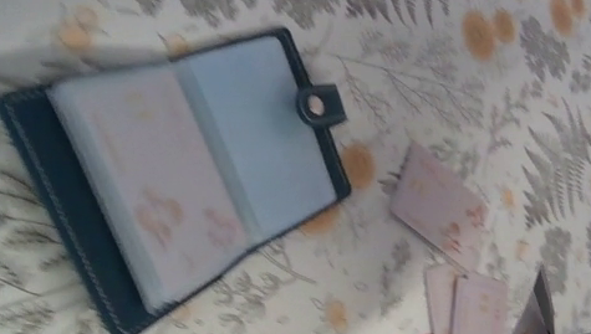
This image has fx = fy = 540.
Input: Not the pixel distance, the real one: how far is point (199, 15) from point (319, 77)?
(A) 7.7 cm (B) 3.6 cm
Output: A
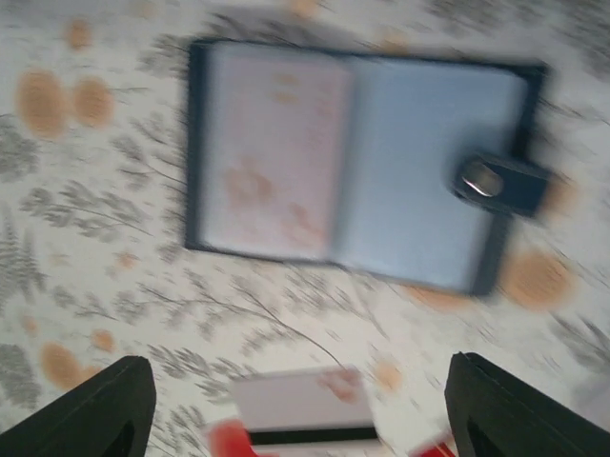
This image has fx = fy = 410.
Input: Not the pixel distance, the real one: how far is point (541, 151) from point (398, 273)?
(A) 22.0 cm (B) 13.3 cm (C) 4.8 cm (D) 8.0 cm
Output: D
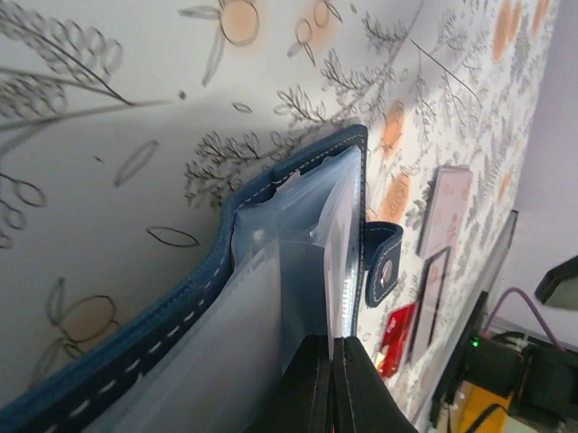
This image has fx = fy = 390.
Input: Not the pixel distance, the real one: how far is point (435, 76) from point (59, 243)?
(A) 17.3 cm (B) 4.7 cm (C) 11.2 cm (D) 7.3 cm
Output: A
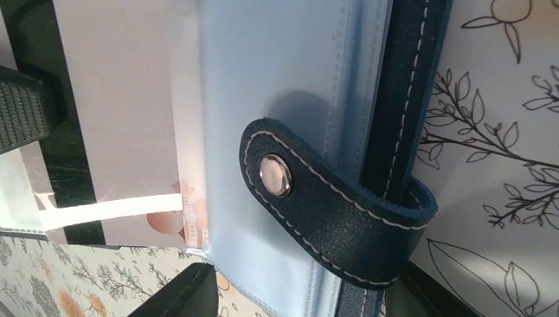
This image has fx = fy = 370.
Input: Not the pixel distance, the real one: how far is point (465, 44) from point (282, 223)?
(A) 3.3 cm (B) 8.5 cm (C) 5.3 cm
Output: C
